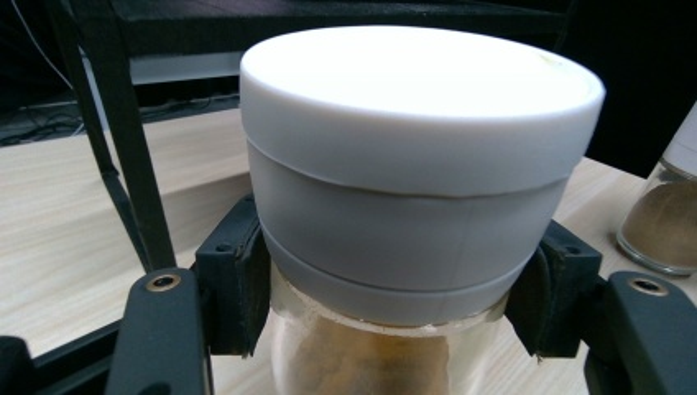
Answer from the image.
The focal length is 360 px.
(1) I want the one farther from the camera, pixel <135, 66> or pixel <226, 237>.
[A] pixel <226, 237>
[B] pixel <135, 66>
Solution: B
(2) How far into the scene is the brass-ringed screw located at <163, 282>, counting from the camera?
[A] 0.067m
[B] 0.219m
[C] 0.121m
[D] 0.398m
Solution: A
(3) What's the extra depth of pixel <46, 134> beyond pixel <219, 188>?
[A] 2.443m
[B] 0.787m
[C] 1.386m
Solution: C
(4) is pixel <429, 306> more distant from the lens than pixel <186, 234>
[A] No
[B] Yes
Solution: A
